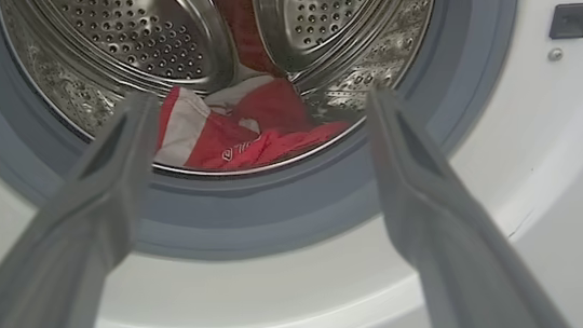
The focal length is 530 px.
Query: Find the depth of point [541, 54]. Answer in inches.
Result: 13.3
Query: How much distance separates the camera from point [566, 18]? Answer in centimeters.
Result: 32.4
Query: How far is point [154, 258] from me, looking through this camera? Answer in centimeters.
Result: 39.7
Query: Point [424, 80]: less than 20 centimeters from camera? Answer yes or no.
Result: no
